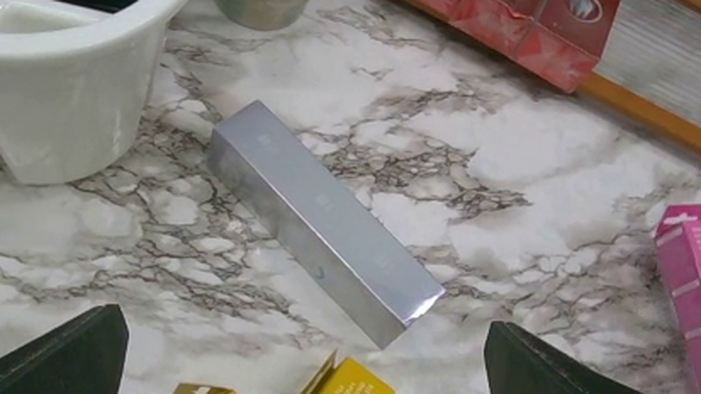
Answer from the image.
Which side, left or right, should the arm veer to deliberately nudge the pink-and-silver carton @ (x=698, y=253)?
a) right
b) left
a

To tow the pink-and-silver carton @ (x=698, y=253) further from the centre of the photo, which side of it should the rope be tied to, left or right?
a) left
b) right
b

